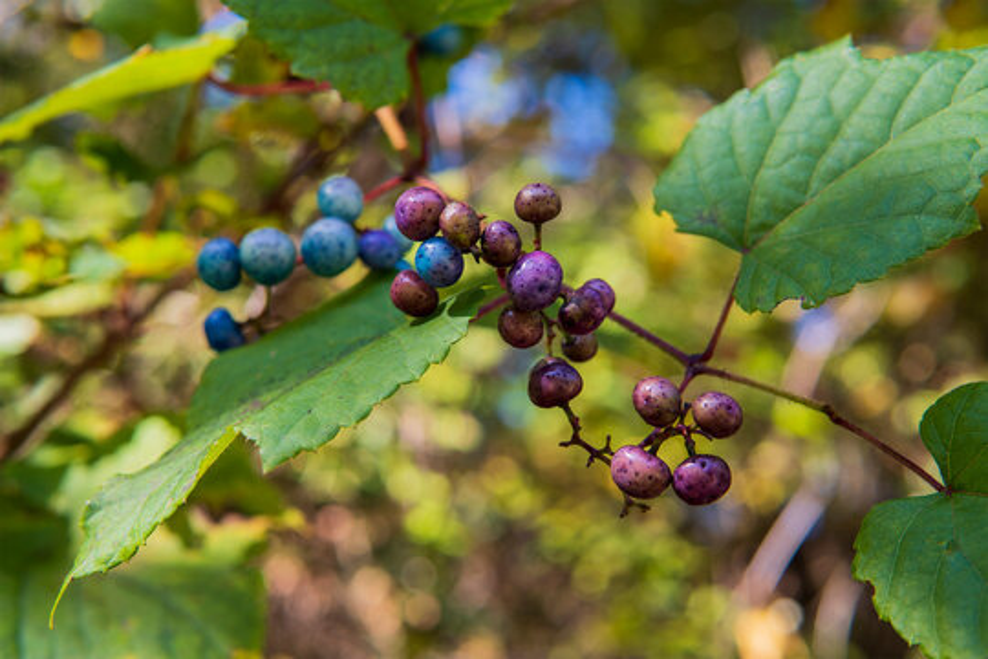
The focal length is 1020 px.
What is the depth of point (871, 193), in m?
0.139
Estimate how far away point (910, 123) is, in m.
0.140
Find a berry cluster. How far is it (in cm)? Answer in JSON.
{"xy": [284, 255], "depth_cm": 16.1}
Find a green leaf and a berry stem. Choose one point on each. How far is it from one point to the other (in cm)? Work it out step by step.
Green leaf: at (279, 405), depth ≈ 12.4 cm
Berry stem: at (829, 416), depth ≈ 13.4 cm
Offset in the image plane ≈ 7.0 cm
Depth offset = 13.4 - 12.4 = 1.0 cm
Straight-line distance = sqrt(offset in the image plane^2 + depth offset^2) = sqrt(7.0^2 + 1.0^2) = 7.1 cm
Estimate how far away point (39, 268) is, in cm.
18.0
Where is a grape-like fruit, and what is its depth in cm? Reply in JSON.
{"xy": [639, 473], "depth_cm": 12.2}
